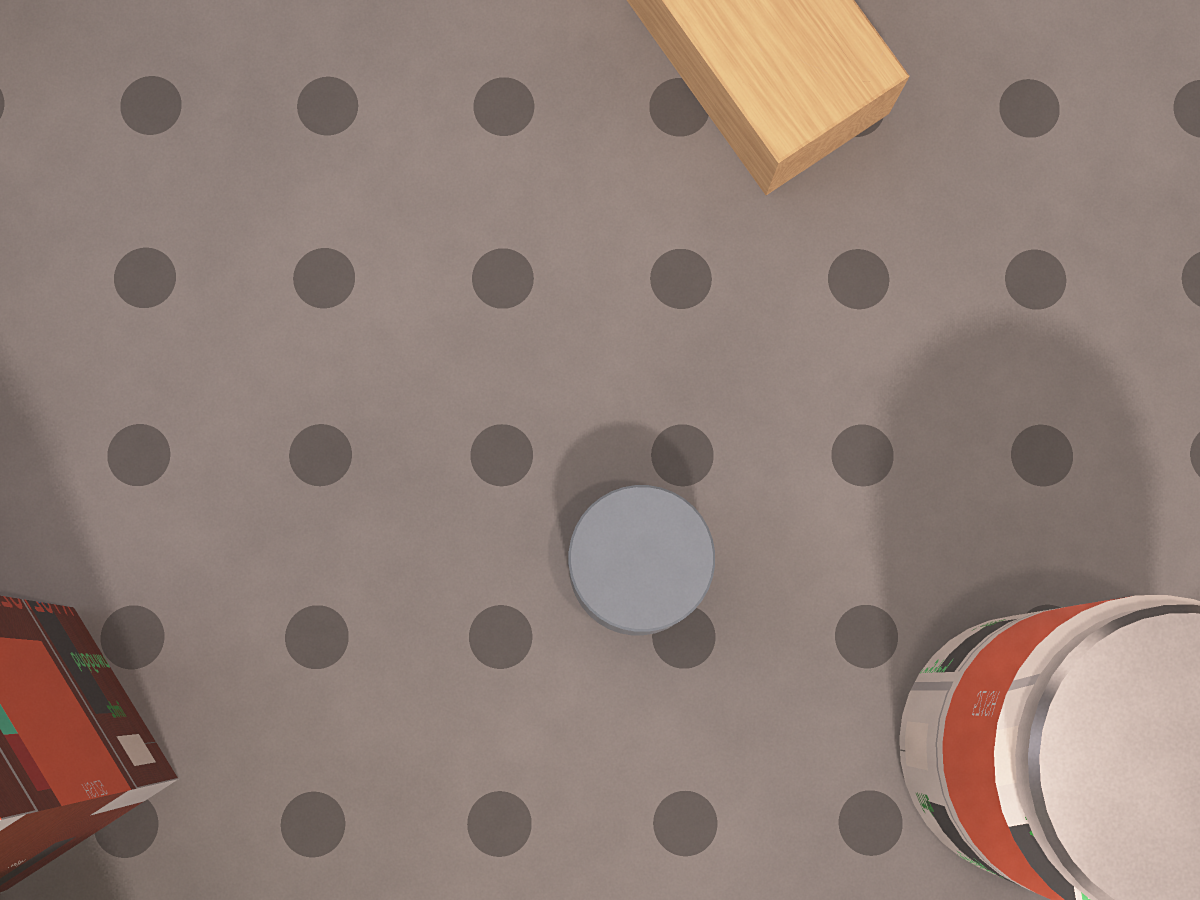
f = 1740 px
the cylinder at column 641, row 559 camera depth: 48.8 cm
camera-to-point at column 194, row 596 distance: 52.2 cm
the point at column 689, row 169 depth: 54.2 cm
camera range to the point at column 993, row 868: 45.9 cm
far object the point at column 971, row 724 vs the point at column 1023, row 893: the point at column 1023, row 893
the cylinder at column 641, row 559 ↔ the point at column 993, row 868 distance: 12.5 cm
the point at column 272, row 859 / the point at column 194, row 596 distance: 8.1 cm
